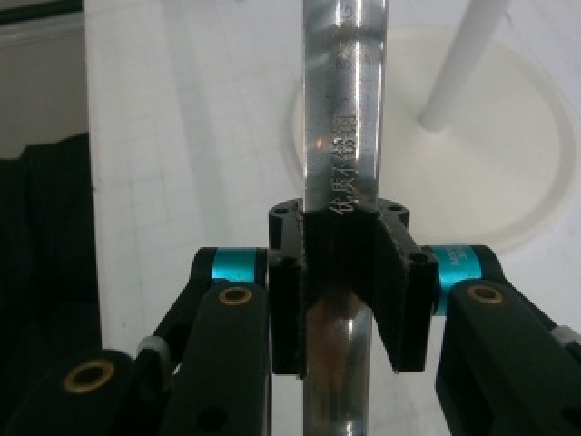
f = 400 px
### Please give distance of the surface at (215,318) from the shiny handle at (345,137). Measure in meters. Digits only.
0.053

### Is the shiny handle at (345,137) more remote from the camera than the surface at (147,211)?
no

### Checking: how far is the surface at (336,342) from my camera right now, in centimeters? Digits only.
10.1

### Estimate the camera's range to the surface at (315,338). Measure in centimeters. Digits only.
10.1

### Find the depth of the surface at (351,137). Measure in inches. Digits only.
3.7

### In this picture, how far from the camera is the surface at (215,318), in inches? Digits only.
2.5

